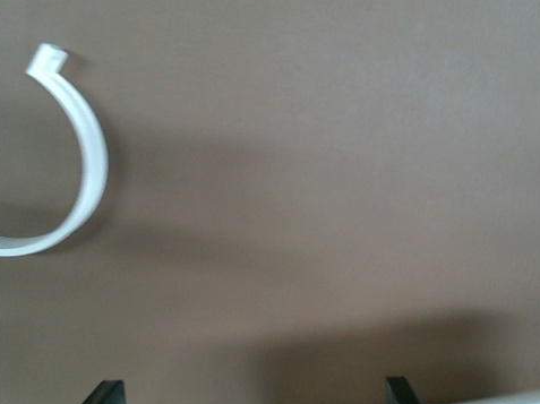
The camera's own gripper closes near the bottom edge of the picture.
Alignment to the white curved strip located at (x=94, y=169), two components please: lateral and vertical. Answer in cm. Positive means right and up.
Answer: -14, 9
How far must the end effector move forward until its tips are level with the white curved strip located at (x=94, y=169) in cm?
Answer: 19
